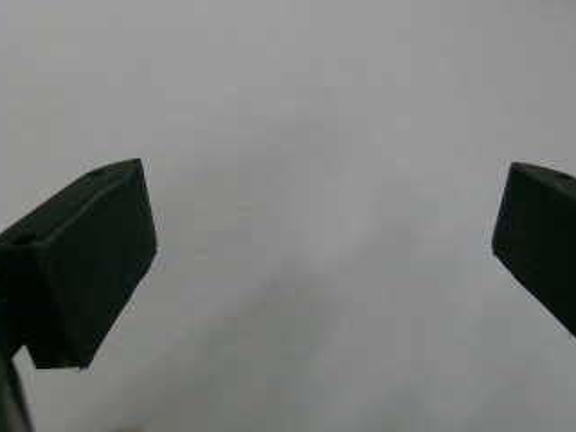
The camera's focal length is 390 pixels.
Quick check: how far is the spot at (328, 314) from the spot at (13, 76)?
Options: 18.9 centimeters | 36.2 centimeters
18.9 centimeters
Based on this photo, what's the distance between the spot at (321, 409) and the spot at (224, 337)?
Options: 6.2 centimeters | 3.9 centimeters
3.9 centimeters
How far is the spot at (141, 290) from where the picture was taken?
Options: 9.6 centimeters | 13.9 centimeters
13.9 centimeters
ok so the spot at (13, 76) and the spot at (328, 314), which one is further away from the camera in this shot
Options: the spot at (13, 76) | the spot at (328, 314)
the spot at (13, 76)
Depth comparison between the spot at (535, 353) and the spot at (157, 47): which is farther?
Options: the spot at (535, 353) | the spot at (157, 47)
the spot at (157, 47)
How far off is the spot at (321, 409) from whoever took this picture?
Options: 6.5 centimeters | 12.0 centimeters
12.0 centimeters
What is the distance between the camera and the spot at (224, 337)?
Options: 6.4 centimeters | 13.1 centimeters
13.1 centimeters
Please determine how far apart the spot at (141, 290) and the spot at (535, 353) are.
Options: 26.5 centimeters | 51.3 centimeters | 7.0 centimeters | 13.6 centimeters
13.6 centimeters
